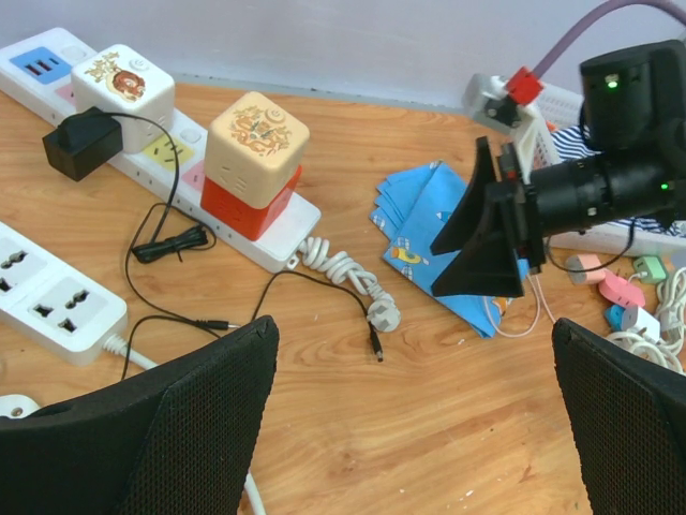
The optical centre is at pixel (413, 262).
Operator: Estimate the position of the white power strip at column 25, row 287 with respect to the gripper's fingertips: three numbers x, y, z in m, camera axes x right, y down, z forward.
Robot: (-0.269, -0.001, 0.168)
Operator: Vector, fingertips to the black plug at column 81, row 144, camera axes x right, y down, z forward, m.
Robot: (-0.252, -0.108, 0.199)
